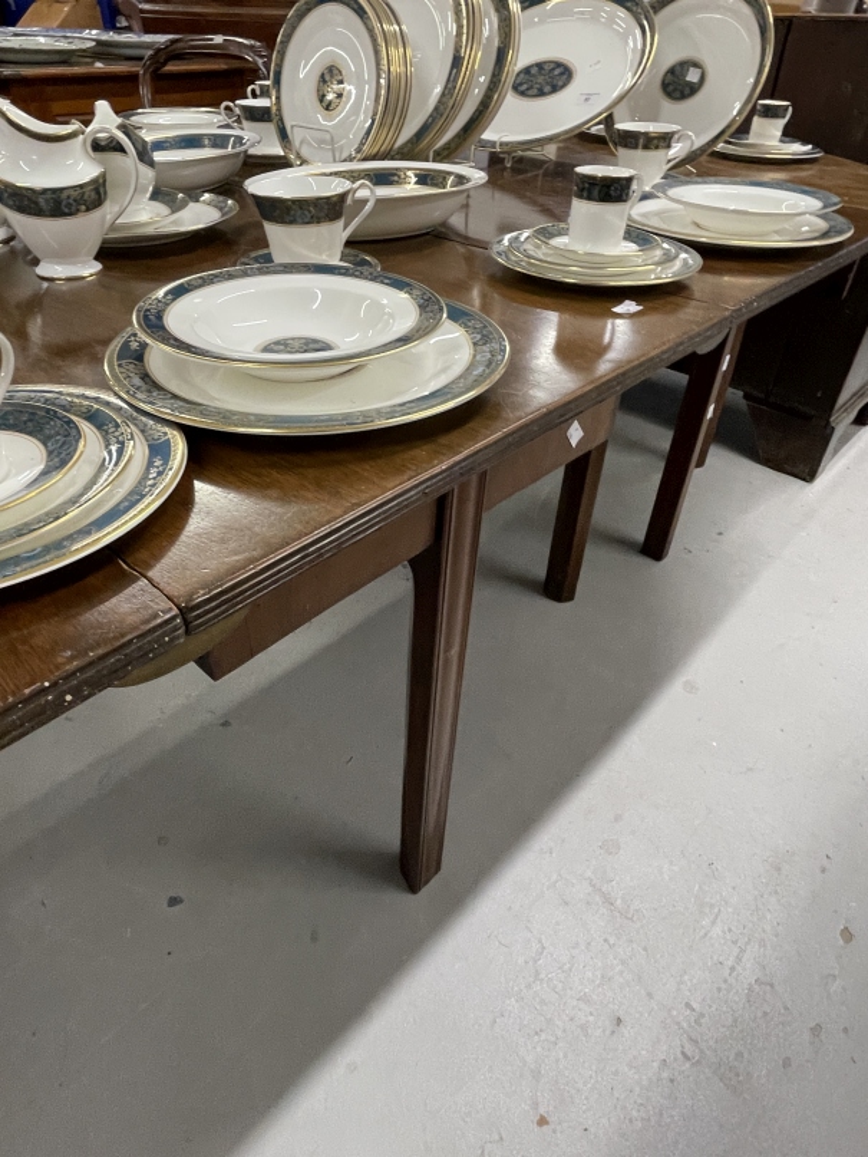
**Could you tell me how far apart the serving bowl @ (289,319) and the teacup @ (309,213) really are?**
4.9 inches.

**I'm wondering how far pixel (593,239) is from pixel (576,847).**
24.5 inches.

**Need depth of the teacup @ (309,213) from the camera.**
30.3 inches.

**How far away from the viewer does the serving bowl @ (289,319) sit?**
27.4 inches.

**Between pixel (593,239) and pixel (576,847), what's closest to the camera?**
Pixel (593,239).

